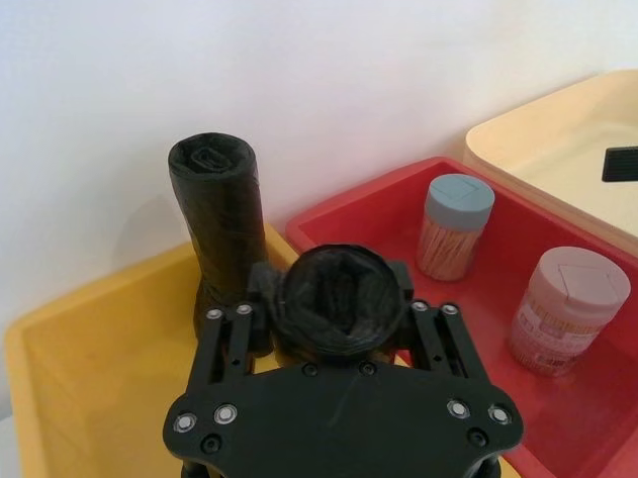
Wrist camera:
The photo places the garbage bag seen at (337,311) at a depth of fourteen centimetres.
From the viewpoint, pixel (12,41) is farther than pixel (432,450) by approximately eight centimetres.
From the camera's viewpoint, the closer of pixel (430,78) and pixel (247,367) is pixel (247,367).
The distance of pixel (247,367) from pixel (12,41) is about seventeen centimetres.
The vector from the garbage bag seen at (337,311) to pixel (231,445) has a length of six centimetres.
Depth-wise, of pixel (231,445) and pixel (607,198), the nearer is pixel (231,445).
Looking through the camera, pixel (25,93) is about eighteen centimetres away.
